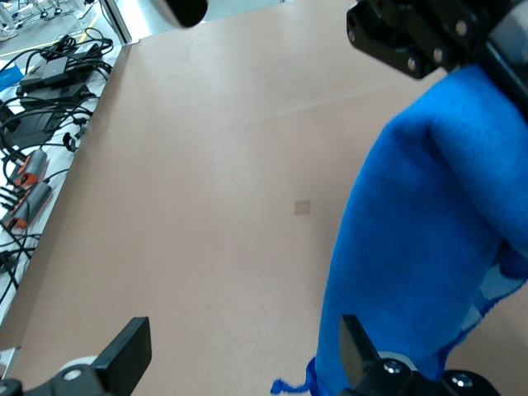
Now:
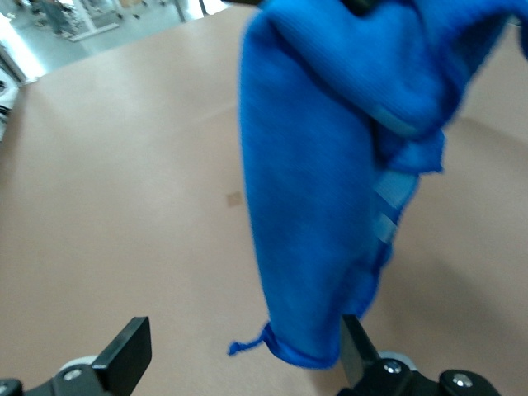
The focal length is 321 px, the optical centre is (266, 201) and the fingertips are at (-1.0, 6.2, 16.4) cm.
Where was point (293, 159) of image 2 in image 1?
[397, 256]
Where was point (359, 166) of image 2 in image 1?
[473, 282]
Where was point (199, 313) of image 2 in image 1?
[246, 317]
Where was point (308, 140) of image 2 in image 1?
[423, 242]
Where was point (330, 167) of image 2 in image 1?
[438, 275]
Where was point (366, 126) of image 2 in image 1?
[496, 245]
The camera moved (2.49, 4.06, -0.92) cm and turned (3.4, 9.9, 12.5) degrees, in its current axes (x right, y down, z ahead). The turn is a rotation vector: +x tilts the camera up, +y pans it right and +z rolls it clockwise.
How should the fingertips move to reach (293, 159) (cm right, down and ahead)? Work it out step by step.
Match in image 1: (397, 256)
Lens distortion: small
Corrected for the turn = (397, 256) rotated by (-3.4, -9.9, -12.5) degrees = (347, 250)
Parallax in y = 250 - 159 = 91 px
Pixels from centre = 250 - 201 = 49 px
Depth = (focal length * move down - pixels from centre * move ahead) / parallax = (321 * 4.06 - 49 * (-0.92)) / 91 = (1303.26 - (-45.08)) / 91 = 1348.34 / 91 = 14.8 cm
Right of the camera = (x - centre x) * depth / focal length = (293 - 266) * 14.8 / 321 = 1.2 cm
Down from the camera = (y - centre y) * depth / focal length = (159 - 201) * 14.8 / 321 = -1.9 cm
Offset = (right, down, depth) - fingertips = (1.2, -1.9, 14.8) - (-1.0, 6.2, 16.4) = (2.2, -8.1, -1.6) cm
Between the fingers? no
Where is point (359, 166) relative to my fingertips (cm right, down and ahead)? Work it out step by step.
Match in image 1: (473, 282)
Lens distortion: small
Corrected for the turn = (473, 282) rotated by (-3.4, -9.9, -12.5) degrees = (417, 256)
Parallax in y = 256 - 166 = 90 px
Pixels from centre = 256 - 201 = 55 px
Depth = (focal length * move down - pixels from centre * move ahead) / parallax = (321 * 4.06 - 55 * (-0.92)) / 90 = (1303.26 - (-50.6)) / 90 = 1353.86 / 90 = 15.0 cm
Right of the camera = (x - centre x) * depth / focal length = (359 - 266) * 15.0 / 321 = 4.3 cm
Down from the camera = (y - centre y) * depth / focal length = (166 - 201) * 15.0 / 321 = -1.6 cm
Offset = (right, down, depth) - fingertips = (4.3, -1.6, 15.0) - (-1.0, 6.2, 16.4) = (5.3, -7.8, -1.4) cm
Between the fingers? no
